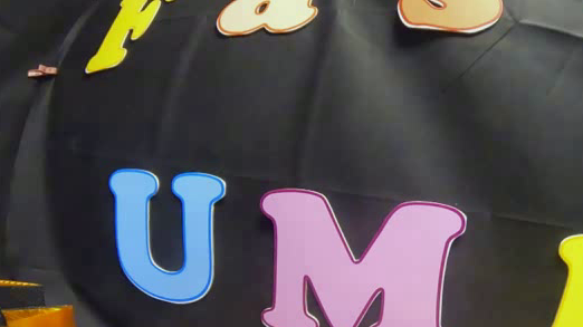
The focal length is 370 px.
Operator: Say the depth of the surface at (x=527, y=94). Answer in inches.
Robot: 19 in.
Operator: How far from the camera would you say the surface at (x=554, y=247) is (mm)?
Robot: 437 mm.
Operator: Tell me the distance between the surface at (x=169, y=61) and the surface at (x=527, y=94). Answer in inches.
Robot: 28 in.
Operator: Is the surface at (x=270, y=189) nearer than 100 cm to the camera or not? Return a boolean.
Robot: True
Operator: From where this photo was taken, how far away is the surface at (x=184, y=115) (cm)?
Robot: 69 cm.
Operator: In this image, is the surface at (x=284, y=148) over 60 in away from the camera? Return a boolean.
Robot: False
